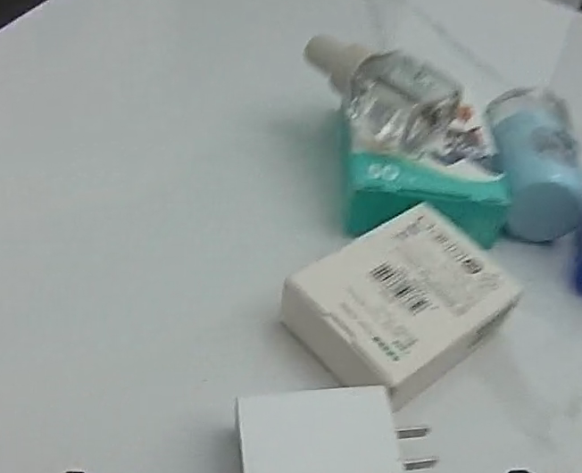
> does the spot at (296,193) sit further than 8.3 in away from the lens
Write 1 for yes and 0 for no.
1
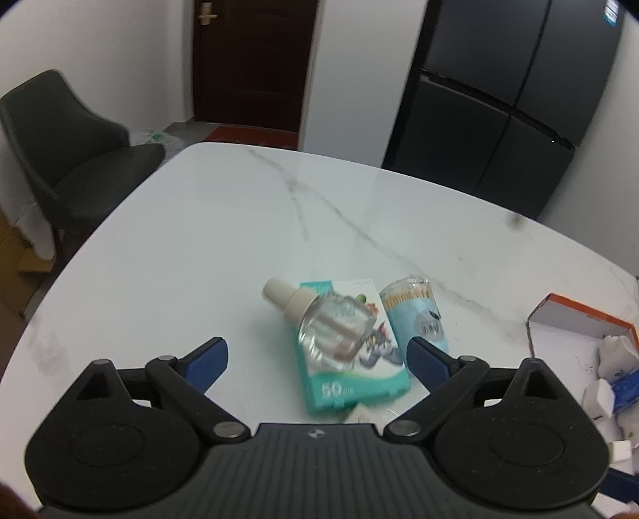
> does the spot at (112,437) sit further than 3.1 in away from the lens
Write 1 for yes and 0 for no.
0
